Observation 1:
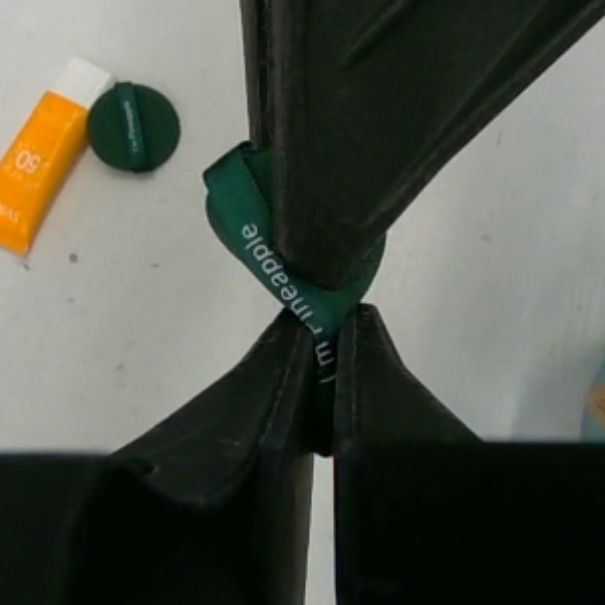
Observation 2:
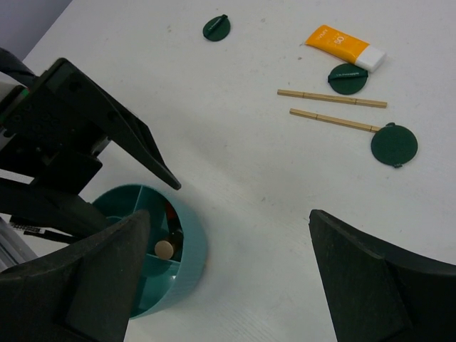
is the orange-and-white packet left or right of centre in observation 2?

right

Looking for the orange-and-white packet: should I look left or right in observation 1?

left

